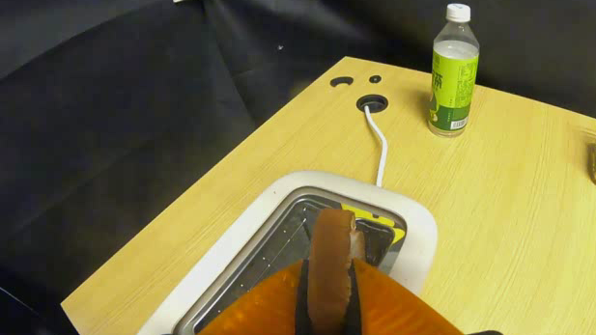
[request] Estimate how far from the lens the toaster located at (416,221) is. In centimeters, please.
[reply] 15.6 cm
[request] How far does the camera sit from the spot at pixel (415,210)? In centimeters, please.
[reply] 16.0 cm
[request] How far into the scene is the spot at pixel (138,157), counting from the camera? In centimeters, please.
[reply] 73.5 cm
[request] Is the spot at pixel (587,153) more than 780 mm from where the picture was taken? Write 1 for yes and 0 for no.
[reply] 0
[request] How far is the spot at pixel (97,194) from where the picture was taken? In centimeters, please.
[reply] 67.9 cm
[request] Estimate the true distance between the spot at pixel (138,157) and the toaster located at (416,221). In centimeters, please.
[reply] 74.6 cm
